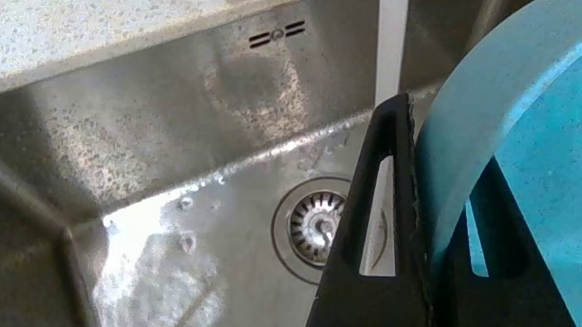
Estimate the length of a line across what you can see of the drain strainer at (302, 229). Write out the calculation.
Real size ≈ 10.1 cm
Opposite edges: (290, 270), (319, 178)
Size in the image = √((319 − 290)² + (270 − 178)²) = 96 px
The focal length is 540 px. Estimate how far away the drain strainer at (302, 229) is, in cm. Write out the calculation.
Depth = focal length × real size ÷ size in the image = 540 × 10.1 ÷ 96 = 56.8 cm
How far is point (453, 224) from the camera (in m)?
0.090
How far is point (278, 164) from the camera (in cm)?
58.1
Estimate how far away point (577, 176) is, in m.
0.158
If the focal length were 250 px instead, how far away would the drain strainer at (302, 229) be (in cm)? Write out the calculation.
Depth = focal length × real size ÷ size in the image = 250 × 10.1 ÷ 96 = 26.3 cm
